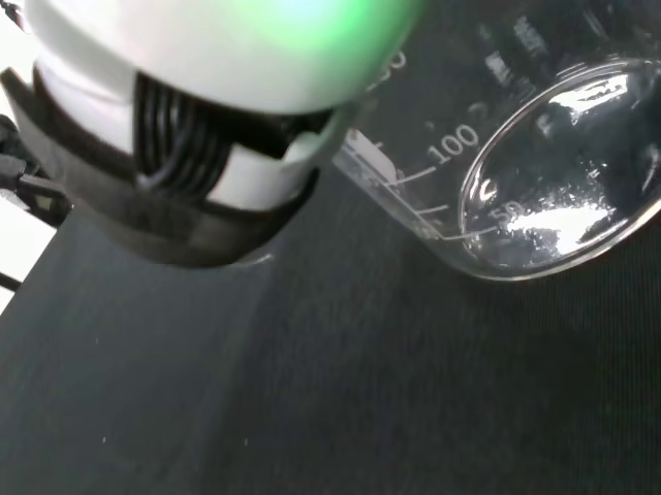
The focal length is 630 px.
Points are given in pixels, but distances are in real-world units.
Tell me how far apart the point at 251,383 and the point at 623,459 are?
117mm

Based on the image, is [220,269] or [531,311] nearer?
[531,311]

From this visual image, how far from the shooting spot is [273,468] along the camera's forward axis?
6.17 inches

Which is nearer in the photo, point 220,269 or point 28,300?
point 220,269

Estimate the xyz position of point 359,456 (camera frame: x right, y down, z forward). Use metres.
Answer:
(0.006, 0.045, 0.136)

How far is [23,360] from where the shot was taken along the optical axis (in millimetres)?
440

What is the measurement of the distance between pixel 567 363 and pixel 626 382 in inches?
0.45

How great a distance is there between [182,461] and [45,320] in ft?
1.030

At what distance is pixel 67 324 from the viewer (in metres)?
0.404

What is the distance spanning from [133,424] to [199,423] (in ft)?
0.169

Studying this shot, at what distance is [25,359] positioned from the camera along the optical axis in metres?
0.440

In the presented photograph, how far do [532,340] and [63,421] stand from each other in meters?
0.253

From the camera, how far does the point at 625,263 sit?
0.114 m

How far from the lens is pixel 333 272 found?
0.191 m

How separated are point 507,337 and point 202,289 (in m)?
0.165

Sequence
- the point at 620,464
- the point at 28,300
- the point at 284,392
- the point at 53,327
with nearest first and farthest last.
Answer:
the point at 620,464
the point at 284,392
the point at 53,327
the point at 28,300

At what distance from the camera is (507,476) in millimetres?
107

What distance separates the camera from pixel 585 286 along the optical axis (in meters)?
0.117

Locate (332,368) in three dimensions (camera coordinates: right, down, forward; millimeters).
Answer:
(0, 31, 163)

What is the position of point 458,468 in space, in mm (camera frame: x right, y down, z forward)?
(23, 40, 115)

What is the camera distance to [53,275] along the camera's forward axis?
548mm

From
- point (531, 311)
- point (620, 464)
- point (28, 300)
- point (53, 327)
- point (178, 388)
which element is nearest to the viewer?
point (620, 464)

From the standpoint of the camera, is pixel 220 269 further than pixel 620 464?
Yes
